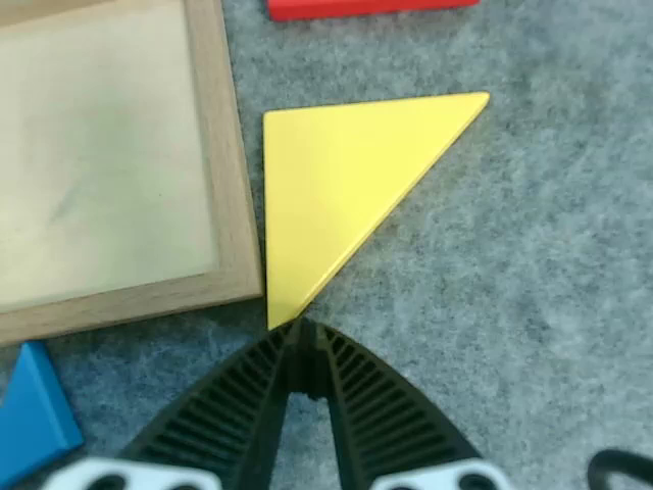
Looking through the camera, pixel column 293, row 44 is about 15.0 cm away.
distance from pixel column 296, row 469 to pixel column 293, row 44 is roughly 13.0 cm
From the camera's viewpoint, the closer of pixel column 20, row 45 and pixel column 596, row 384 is pixel column 596, row 384.
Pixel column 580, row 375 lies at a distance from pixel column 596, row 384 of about 0.5 cm.
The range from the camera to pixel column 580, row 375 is 12.7 cm.
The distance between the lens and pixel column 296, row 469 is 13.0 cm.
